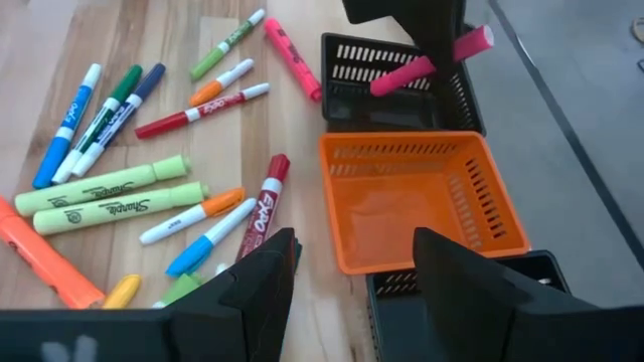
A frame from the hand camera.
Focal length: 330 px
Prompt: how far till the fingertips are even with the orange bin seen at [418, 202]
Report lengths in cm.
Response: 19.0 cm

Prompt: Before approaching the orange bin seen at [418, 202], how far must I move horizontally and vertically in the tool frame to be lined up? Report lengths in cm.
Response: 8.0 cm right, then 7.2 cm down

